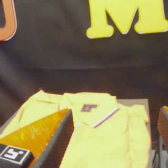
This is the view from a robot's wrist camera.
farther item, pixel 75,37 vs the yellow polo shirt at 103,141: pixel 75,37
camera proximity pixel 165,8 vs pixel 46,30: pixel 165,8
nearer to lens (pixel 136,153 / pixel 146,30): pixel 136,153
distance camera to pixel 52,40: 29.6 inches
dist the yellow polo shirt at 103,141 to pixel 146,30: 21.4 inches
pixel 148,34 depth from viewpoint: 25.9 inches
